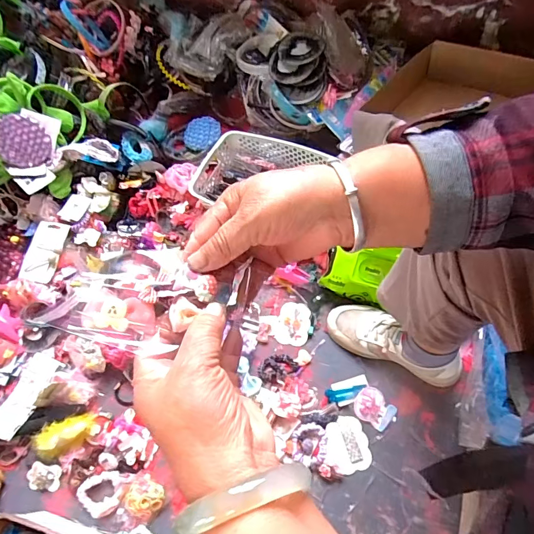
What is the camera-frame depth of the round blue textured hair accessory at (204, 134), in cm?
100.5
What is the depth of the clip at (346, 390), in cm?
70.4
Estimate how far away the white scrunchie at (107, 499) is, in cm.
64.8
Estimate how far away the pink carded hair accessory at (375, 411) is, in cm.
68.9
